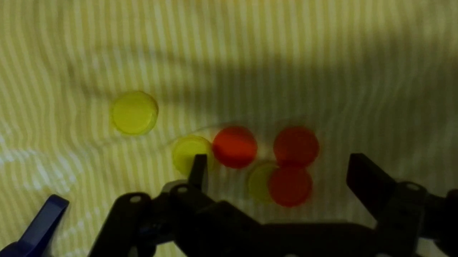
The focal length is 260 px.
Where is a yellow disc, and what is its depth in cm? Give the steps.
Position in the image: (185, 151)
Opposite edges: (172, 159), (211, 149)
Size in the image = √((211 - 172)² + (159 - 149)²) = 40 px
Actual size ≈ 3.1 cm
Distance = focal length · actual size / size in the image = 260 · 3.1 / 40 = 20.1 cm
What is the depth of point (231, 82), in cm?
18.2
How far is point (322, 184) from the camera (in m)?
0.194
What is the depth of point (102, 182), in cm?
20.5
